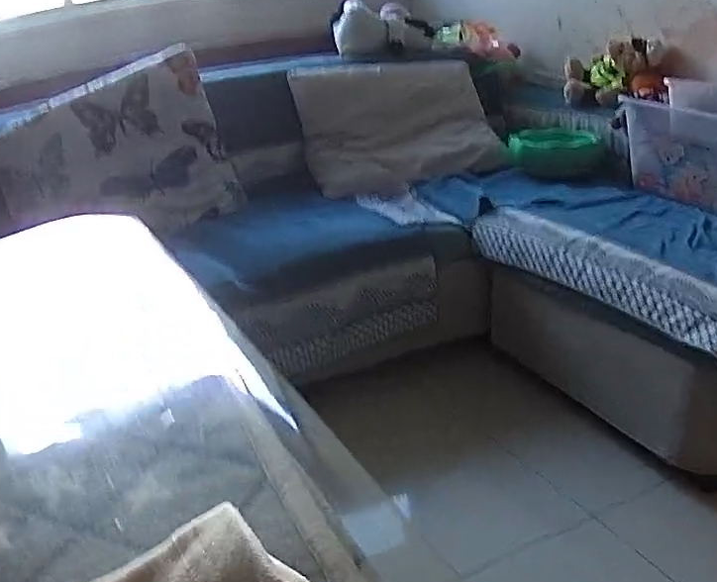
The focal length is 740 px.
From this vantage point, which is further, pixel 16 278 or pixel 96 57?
pixel 96 57

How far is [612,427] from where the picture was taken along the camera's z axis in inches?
55.30

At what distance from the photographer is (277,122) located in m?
2.09

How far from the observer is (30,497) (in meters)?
0.25

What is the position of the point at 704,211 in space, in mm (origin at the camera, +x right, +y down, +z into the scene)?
(817, -220, 1605)

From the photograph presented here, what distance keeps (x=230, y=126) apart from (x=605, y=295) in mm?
1167

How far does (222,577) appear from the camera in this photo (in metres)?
0.16

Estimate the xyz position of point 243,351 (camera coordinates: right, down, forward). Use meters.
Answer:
(-0.055, 0.029, 0.350)

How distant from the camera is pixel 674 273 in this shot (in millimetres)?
1282

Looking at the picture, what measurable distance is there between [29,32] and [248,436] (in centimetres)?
258.1

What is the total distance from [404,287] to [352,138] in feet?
2.10

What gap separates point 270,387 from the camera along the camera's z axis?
316mm

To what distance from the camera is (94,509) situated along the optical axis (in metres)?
0.24

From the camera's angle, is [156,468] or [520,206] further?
[520,206]

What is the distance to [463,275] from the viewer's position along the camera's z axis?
168.2 centimetres

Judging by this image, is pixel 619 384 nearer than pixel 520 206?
Yes

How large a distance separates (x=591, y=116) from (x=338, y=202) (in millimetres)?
763
